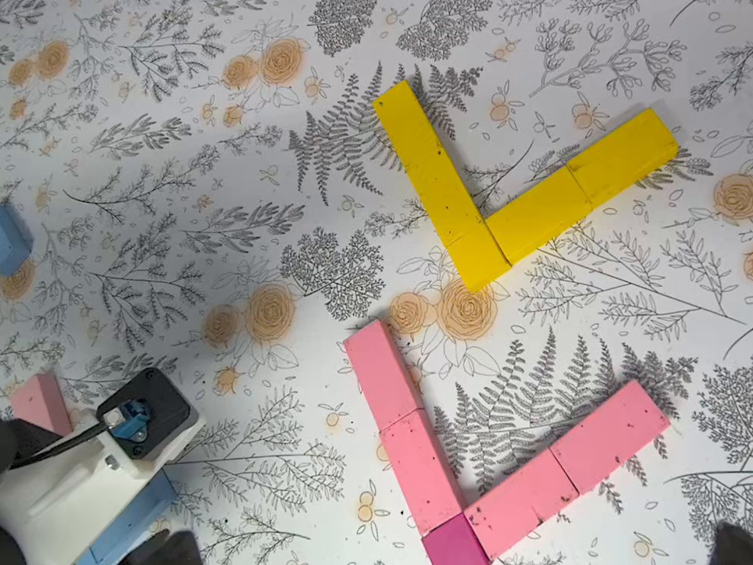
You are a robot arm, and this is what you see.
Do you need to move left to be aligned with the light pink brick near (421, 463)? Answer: Yes
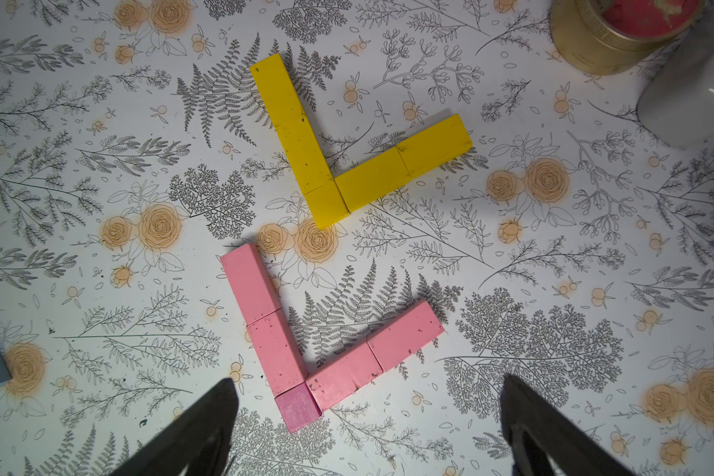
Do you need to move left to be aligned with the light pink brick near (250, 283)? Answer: Yes
